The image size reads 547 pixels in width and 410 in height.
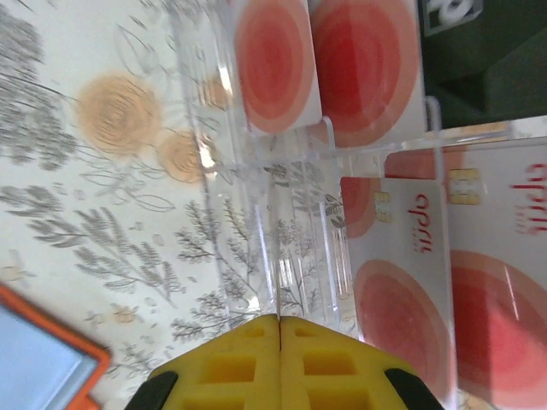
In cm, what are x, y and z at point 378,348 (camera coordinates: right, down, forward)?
(4.4, 6.2, 14.4)

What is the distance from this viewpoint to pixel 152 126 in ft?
0.58

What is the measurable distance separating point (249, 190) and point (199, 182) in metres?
0.03

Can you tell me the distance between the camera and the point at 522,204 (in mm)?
95

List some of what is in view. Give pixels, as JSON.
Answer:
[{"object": "clear rack", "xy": [256, 213]}]

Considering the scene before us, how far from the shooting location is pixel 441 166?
0.358ft

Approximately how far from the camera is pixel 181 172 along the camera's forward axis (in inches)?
7.16

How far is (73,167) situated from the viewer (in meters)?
0.18

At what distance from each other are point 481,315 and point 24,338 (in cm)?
21.8

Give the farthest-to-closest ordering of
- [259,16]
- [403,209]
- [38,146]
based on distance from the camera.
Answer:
1. [38,146]
2. [259,16]
3. [403,209]

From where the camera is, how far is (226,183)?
18.5cm

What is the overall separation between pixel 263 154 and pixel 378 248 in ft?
0.28

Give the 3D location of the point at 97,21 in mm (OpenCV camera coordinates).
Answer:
(-90, -92, 166)

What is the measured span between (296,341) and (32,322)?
176 millimetres

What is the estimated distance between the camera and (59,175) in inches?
6.90

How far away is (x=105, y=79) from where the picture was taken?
17.1 cm

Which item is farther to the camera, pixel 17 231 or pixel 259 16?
pixel 17 231

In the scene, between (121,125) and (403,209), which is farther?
(121,125)
